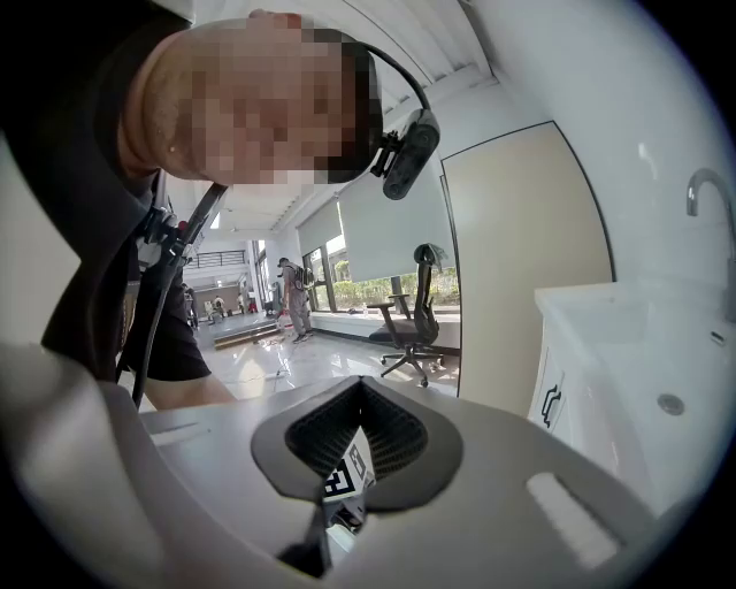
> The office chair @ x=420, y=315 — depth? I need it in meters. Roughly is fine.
1.48 m from the camera.
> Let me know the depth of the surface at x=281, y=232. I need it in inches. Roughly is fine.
Close to 182 in.
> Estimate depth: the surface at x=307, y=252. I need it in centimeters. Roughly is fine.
402 cm or so.
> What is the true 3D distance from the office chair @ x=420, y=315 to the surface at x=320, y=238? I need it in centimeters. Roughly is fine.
My estimate is 283 cm.
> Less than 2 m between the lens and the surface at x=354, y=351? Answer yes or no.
no
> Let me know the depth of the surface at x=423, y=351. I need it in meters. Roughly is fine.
Looks like 1.98 m.
